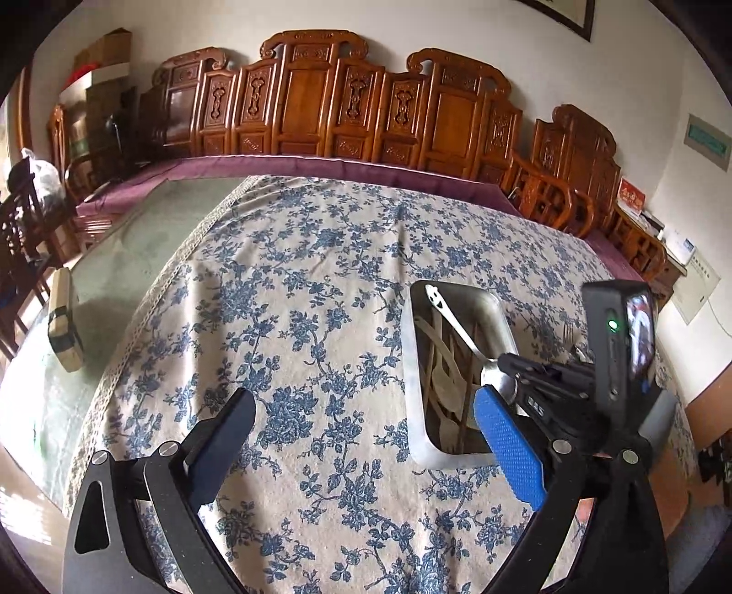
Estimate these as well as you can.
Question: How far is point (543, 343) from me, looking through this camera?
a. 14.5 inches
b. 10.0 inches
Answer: a.

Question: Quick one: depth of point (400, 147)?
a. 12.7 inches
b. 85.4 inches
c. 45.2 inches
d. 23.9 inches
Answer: c.

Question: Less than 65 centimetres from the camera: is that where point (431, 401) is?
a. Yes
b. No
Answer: a.

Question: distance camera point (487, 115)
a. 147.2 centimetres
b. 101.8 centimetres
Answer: b.

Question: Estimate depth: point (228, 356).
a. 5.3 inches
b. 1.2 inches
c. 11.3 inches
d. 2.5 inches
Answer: c.

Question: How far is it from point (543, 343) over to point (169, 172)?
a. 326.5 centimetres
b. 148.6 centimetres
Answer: b.

